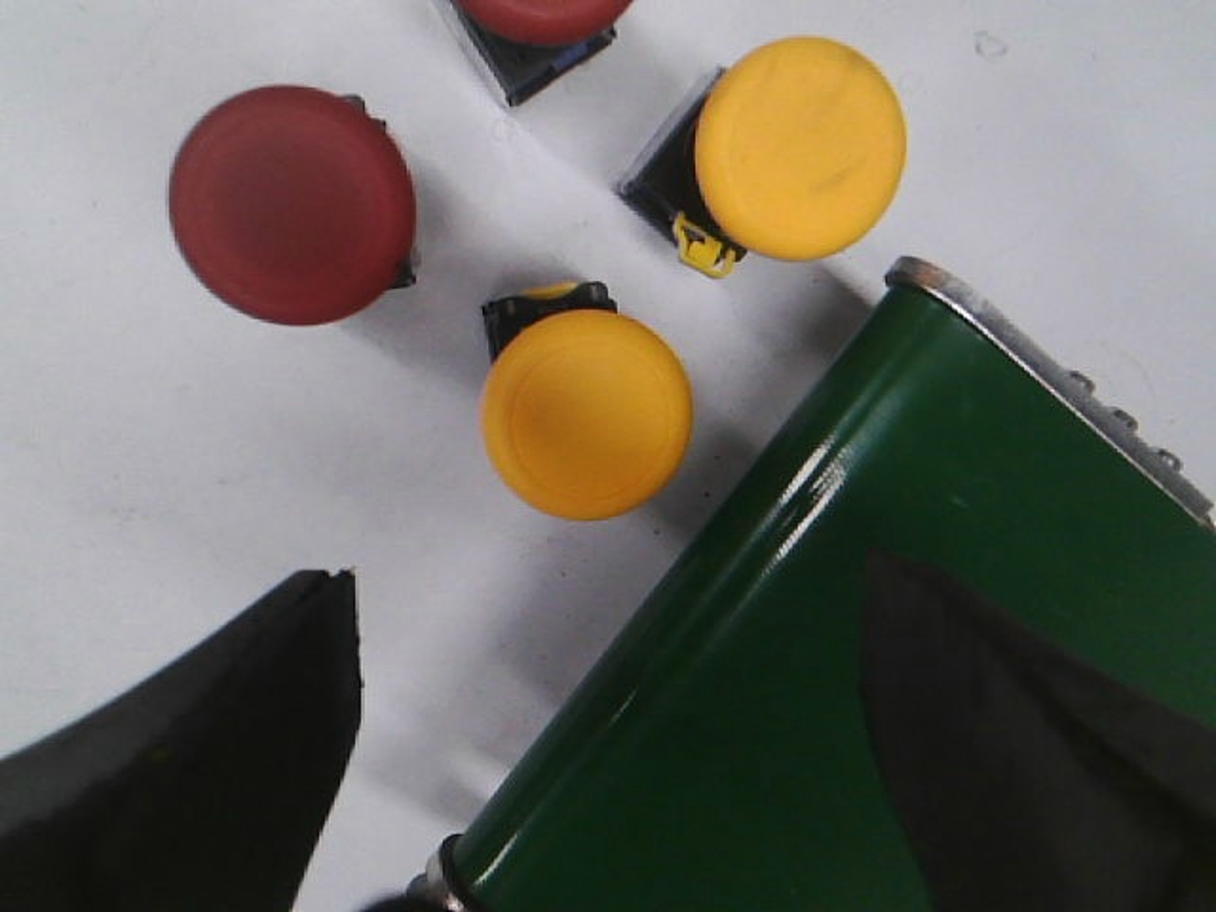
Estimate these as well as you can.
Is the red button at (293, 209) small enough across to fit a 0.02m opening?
No.

